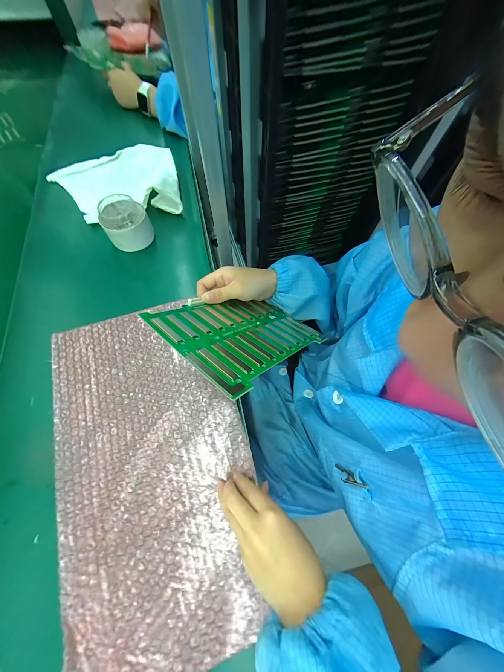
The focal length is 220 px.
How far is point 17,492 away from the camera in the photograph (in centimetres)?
29.0

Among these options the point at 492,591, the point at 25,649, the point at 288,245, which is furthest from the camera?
the point at 288,245

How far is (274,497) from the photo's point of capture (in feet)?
1.470

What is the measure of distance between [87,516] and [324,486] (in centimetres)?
36.9

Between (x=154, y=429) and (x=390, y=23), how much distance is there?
61.2 centimetres

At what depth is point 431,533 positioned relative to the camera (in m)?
0.180

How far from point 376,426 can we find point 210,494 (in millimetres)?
219

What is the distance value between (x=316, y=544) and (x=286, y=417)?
738mm

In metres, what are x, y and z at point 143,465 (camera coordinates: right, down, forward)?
(-0.142, 0.169, 0.293)

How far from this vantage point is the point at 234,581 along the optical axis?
253 mm

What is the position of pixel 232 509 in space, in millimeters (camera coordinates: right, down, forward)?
(-20, 179, 232)

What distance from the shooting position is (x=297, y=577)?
19.9 centimetres

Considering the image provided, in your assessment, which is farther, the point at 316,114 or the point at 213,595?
the point at 316,114

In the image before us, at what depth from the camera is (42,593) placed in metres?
0.269

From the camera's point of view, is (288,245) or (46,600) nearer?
(46,600)

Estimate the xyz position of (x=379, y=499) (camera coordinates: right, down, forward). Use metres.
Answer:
(0.126, 0.161, 0.221)

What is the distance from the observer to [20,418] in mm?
325

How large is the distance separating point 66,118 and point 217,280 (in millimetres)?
862

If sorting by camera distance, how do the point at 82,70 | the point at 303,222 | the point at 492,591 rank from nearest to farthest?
the point at 492,591, the point at 303,222, the point at 82,70

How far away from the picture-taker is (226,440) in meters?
0.309

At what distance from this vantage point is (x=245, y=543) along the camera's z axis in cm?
21.5

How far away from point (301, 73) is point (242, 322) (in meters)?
0.312

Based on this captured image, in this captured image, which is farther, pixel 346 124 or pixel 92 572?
pixel 346 124
